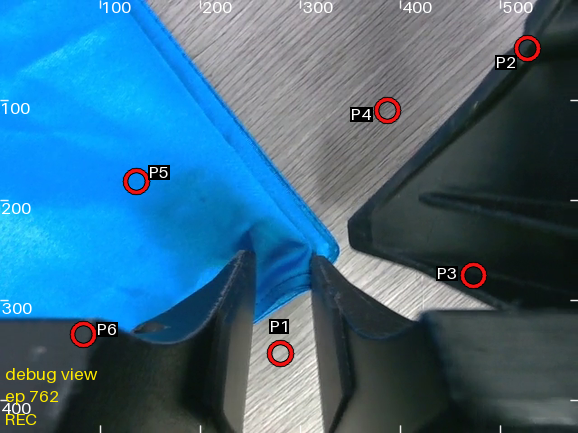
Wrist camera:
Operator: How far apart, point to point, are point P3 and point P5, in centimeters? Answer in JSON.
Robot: {"estimate_cm": 12.6}
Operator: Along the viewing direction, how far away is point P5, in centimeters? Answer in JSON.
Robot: {"estimate_cm": 14.4}
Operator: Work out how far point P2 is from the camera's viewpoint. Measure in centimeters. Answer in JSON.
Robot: {"estimate_cm": 6.7}
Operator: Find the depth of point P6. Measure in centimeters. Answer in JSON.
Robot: {"estimate_cm": 3.3}
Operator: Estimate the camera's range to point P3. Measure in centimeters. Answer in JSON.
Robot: {"estimate_cm": 9.6}
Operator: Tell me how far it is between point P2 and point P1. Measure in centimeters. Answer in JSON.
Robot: {"estimate_cm": 15.3}
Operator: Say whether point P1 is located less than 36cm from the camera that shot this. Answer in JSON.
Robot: {"estimate": true}
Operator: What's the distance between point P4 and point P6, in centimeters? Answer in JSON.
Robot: {"estimate_cm": 14.7}
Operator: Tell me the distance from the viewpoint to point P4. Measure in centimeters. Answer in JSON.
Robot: {"estimate_cm": 15.3}
